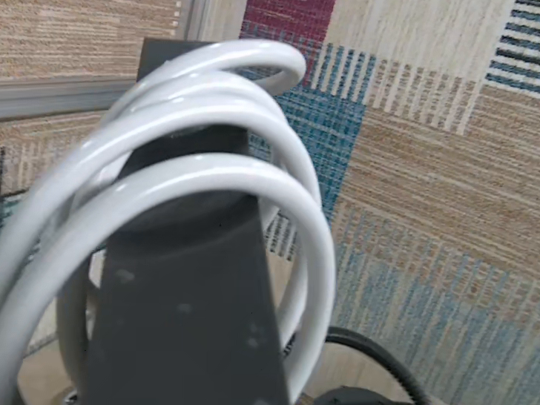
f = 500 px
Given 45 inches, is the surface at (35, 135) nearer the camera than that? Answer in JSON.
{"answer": true}
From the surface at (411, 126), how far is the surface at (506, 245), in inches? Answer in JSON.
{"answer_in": 7.0}
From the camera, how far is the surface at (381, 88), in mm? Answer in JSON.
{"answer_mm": 690}
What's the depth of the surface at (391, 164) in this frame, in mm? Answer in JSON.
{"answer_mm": 707}
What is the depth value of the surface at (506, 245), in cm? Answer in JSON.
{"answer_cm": 67.3}
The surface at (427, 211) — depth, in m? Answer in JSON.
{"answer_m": 0.701}
